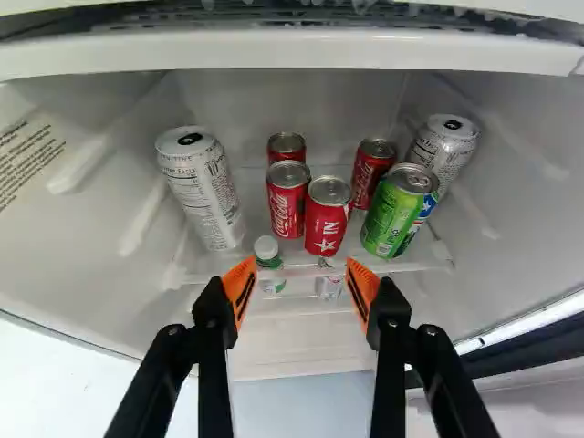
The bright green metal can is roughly 5.2 centimeters across.
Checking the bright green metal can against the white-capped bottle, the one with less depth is the bright green metal can.
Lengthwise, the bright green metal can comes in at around 12.5 centimeters.
